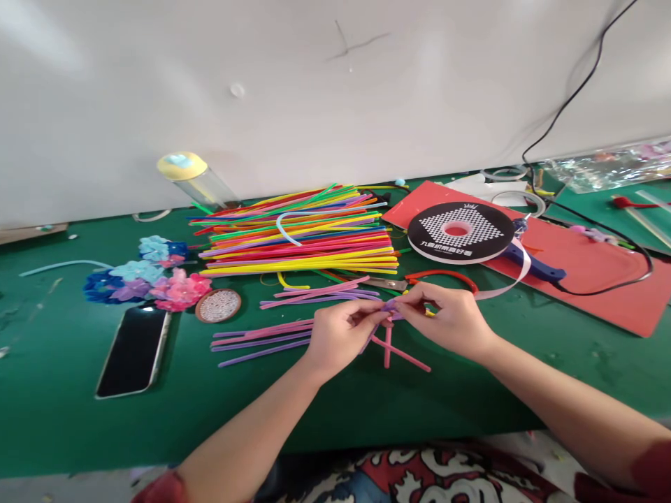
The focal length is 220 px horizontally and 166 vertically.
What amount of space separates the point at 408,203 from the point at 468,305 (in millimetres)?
288

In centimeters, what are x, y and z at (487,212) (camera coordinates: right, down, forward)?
(24.5, -8.3, 33.8)

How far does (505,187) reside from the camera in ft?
1.332

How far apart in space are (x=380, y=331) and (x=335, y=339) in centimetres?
9.8

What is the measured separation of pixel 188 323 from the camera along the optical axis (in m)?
0.359

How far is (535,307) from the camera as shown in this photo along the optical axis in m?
0.294

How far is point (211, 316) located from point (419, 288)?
0.322 metres

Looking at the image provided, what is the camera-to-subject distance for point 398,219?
40.0cm

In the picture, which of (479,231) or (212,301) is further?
(212,301)

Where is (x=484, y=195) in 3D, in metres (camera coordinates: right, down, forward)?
(0.287, -0.144, 0.406)

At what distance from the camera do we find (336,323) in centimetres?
22.4

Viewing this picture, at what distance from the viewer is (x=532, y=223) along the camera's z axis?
35.4cm

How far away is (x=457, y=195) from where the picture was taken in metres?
0.411

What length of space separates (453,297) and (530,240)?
0.892 ft

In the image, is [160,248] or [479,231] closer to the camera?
[479,231]

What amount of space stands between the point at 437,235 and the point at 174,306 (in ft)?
1.426

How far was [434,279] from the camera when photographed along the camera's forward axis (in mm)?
340

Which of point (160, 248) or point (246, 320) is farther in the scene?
point (160, 248)

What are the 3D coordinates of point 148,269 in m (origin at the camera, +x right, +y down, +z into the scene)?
(-0.306, 0.039, 0.375)

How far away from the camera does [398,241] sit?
380 mm

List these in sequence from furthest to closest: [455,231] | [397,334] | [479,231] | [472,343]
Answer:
[455,231] > [479,231] > [397,334] > [472,343]

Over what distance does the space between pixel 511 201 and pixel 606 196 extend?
153 millimetres

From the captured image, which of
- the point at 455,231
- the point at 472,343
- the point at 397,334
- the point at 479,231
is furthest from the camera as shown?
the point at 455,231
